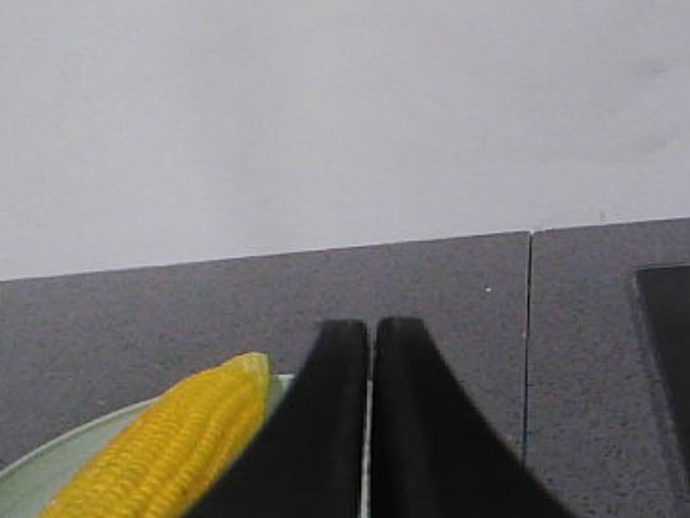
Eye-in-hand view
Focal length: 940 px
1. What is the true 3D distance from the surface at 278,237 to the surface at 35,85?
0.212 m.
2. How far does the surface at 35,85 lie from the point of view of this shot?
0.695 m.
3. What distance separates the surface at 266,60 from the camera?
0.648 m.
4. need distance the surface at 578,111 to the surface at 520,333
0.198 m.
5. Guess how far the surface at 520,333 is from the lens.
0.479 m.
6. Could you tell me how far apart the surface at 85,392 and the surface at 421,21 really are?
0.311 m.
